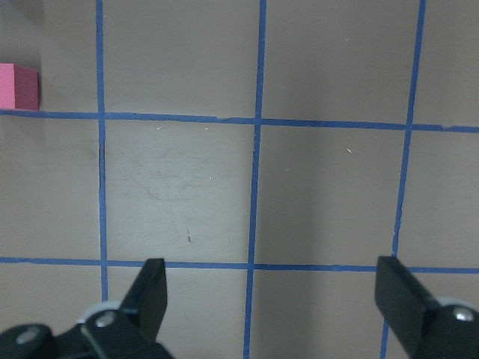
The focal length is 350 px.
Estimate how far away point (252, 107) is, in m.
0.542
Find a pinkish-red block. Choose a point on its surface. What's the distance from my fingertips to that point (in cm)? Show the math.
Where the fingertips would meet: at (270, 263), depth: about 15.9 cm
Pinkish-red block: at (18, 87), depth: about 48.0 cm
Forward = object depth - fingertip depth = 48.0 - 15.9 = 32.1 cm
Right of the fingertips: about -32.5 cm
Down from the fingertips: about -16.4 cm
Distance = sqrt(forward^2 + right^2 + down^2) = sqrt(32.1^2 + (-32.5)^2 + (-16.4)^2) = 48.5 cm
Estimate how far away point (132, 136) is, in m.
0.543
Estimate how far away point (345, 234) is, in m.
0.578
